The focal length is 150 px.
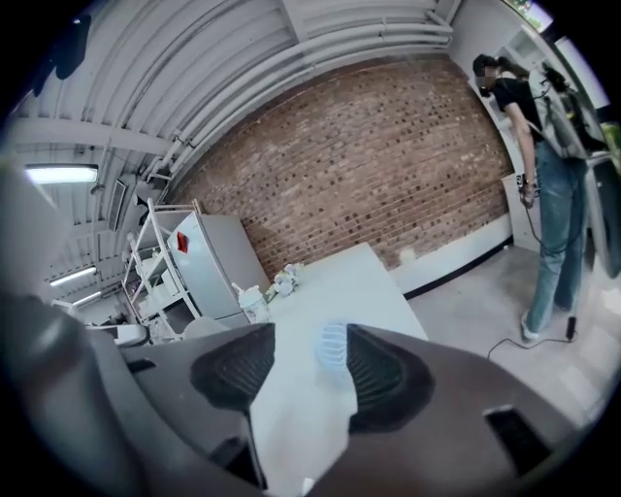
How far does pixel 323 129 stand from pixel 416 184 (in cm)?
101.0

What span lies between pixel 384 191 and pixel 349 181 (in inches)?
12.90

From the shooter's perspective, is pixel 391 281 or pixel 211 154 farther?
pixel 211 154

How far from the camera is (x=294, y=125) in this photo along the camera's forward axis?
1222 millimetres

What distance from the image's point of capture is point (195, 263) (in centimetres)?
101.3

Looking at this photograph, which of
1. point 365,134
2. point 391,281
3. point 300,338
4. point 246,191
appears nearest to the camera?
point 300,338

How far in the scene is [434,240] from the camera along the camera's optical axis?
114.1 cm

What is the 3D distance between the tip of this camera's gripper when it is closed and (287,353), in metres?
0.320

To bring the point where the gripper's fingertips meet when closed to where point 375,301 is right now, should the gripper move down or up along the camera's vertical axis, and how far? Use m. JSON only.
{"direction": "down", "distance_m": 0.099}

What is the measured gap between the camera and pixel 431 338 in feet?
2.493

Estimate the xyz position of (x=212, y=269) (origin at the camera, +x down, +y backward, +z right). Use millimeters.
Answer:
(154, -987, -725)

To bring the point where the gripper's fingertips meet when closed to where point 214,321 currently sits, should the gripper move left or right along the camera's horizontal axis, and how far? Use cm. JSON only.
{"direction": "left", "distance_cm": 68.3}

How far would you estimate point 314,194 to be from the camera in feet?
4.334

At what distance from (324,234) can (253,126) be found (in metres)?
1.445

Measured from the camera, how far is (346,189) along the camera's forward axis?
125.0 cm

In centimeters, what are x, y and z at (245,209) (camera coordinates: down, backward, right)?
(-43.5, -150.9, -69.4)

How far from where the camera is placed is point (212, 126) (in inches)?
45.57

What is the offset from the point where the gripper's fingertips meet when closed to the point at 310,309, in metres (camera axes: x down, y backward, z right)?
(0.170, -0.415, 0.016)

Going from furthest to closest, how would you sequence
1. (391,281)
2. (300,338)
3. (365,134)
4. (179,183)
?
1. (179,183)
2. (365,134)
3. (391,281)
4. (300,338)

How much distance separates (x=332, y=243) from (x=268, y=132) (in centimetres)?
134.6

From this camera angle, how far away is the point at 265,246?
5.043 feet

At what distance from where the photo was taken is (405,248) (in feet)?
4.017

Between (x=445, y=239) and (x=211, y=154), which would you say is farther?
(x=211, y=154)

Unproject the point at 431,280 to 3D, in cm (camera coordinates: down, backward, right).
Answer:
(30.8, -119.3, 121.5)

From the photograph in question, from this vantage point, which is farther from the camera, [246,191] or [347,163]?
[246,191]

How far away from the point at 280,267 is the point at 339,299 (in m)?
1.119

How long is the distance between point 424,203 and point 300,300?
4.448 feet
